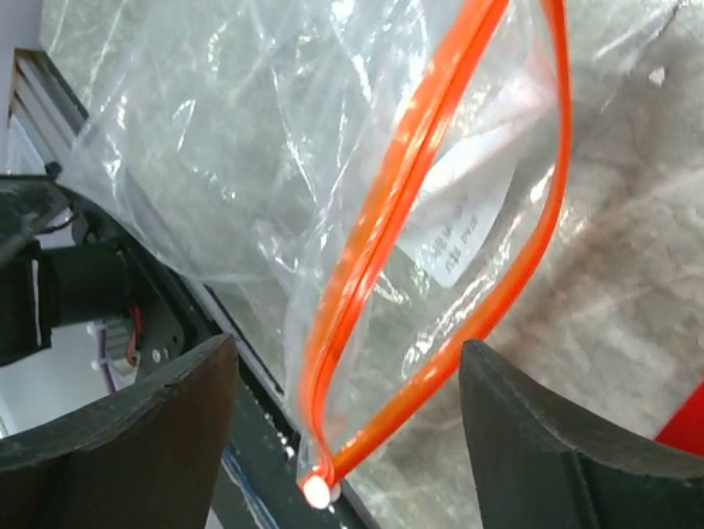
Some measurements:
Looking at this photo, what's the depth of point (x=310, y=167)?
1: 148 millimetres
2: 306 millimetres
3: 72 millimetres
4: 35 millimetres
2
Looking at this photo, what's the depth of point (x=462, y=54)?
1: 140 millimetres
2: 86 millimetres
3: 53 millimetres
1
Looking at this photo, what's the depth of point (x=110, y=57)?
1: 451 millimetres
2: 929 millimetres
1
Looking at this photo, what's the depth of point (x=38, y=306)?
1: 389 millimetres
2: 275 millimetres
1
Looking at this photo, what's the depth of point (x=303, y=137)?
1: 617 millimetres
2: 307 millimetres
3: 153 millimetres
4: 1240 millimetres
2
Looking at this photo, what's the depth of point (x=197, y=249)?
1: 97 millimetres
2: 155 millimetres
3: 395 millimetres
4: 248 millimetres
3
